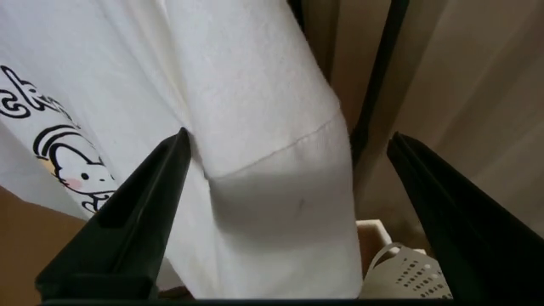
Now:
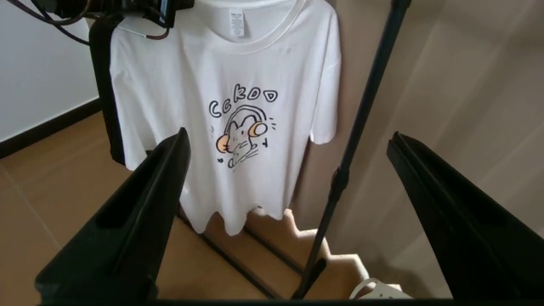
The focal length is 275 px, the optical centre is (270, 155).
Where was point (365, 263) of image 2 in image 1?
[387, 228]
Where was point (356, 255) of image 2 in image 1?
[378, 220]
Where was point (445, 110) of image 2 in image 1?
[483, 54]
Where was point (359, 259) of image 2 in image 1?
[381, 224]
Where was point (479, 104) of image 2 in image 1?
[529, 42]
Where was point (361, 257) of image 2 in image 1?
[383, 222]
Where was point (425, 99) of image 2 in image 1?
[458, 43]
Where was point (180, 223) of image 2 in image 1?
hidden
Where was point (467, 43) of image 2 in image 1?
out of view
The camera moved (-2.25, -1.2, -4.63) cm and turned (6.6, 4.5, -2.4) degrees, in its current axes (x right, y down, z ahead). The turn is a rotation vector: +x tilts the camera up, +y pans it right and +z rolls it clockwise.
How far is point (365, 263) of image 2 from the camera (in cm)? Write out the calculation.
Same point in image 1: (387, 228)
Lens distortion: small
Corrected for the turn = (387, 228) rotated by (-6.6, -4.5, 2.4) degrees = (362, 265)
Disparity in x = 362 − 365 = -3 px, too small to triangulate
Depth by eye ≈ 122.2 cm
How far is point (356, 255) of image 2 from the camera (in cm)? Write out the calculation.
Same point in image 1: (378, 220)
Lens distortion: small
Corrected for the turn = (378, 220) rotated by (-6.6, -4.5, 2.4) degrees = (354, 256)
Disparity in x = 354 − 356 = -2 px, too small to triangulate
Depth by eye ≈ 124.7 cm
